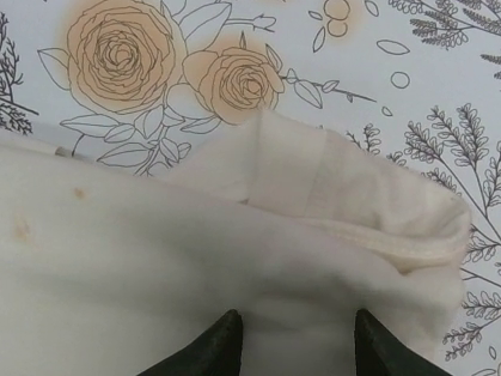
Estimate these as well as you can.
Right now, the cloth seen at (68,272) is 7cm from the gripper tips.
